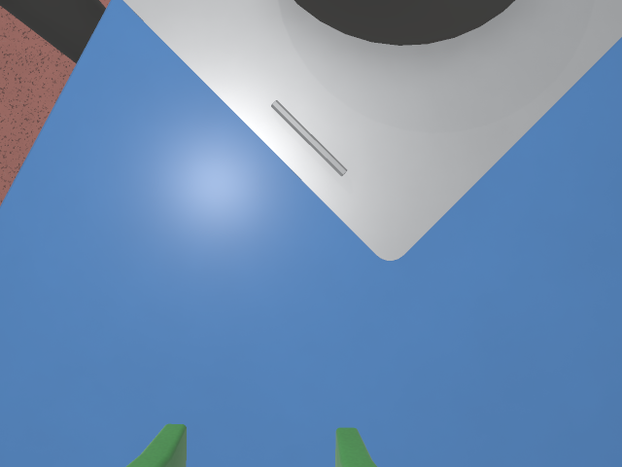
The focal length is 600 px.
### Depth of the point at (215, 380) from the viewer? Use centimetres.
44.8 centimeters.

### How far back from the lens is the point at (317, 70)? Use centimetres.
44.9 centimeters.

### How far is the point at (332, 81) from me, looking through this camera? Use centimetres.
44.9 centimeters.

